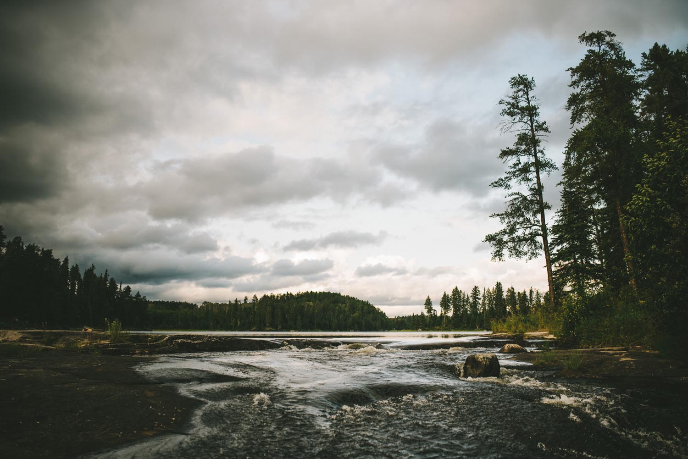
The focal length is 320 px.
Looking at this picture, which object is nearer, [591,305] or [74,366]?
[74,366]

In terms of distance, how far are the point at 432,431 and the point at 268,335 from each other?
63.6 meters

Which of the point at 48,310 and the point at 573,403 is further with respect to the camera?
the point at 48,310

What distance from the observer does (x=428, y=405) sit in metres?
7.45

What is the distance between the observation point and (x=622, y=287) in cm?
2019

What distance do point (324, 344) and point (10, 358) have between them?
19.4 m

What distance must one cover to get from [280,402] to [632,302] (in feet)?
61.2

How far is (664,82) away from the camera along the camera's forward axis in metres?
24.1

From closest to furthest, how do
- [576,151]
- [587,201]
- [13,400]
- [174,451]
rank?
[174,451], [13,400], [576,151], [587,201]

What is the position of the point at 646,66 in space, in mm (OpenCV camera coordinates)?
(25244, -13568, 26547)

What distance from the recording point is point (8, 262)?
234 feet

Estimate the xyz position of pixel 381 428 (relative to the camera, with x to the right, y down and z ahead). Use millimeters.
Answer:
(686, 3662, 5848)

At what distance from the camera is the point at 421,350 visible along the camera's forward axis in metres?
22.2

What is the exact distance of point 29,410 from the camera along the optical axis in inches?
208

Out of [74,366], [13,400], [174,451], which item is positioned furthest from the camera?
[74,366]

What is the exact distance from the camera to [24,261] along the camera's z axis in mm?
71812

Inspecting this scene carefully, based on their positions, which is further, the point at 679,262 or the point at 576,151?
the point at 576,151

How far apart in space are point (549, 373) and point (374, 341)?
23.2 m

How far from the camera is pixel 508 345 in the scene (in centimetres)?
1838

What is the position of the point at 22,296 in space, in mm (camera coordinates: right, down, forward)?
(-69877, 14643, 69188)

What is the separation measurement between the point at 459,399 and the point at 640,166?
71.4ft

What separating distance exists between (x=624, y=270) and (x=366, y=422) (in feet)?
73.1

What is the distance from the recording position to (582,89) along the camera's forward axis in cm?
2266
